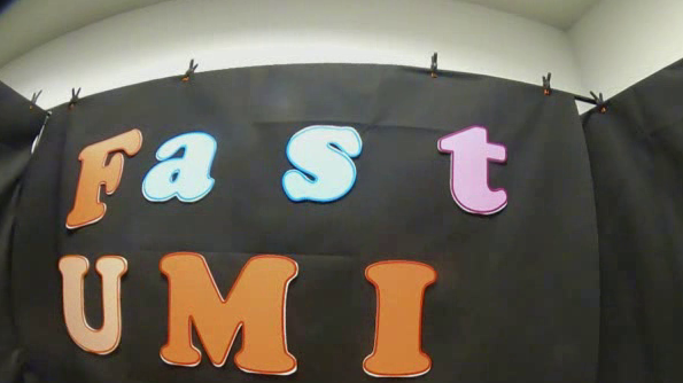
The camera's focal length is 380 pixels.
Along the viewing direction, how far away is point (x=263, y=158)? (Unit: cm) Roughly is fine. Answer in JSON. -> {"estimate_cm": 94}
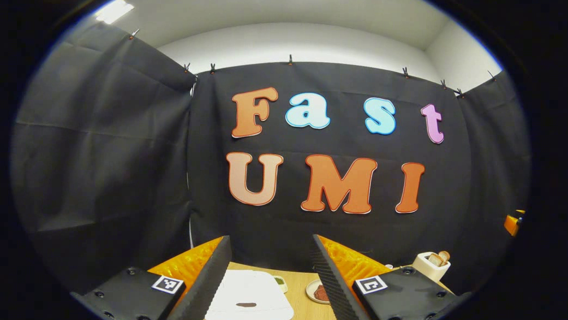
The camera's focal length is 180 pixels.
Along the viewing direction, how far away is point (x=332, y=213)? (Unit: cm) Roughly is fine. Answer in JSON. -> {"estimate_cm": 78}
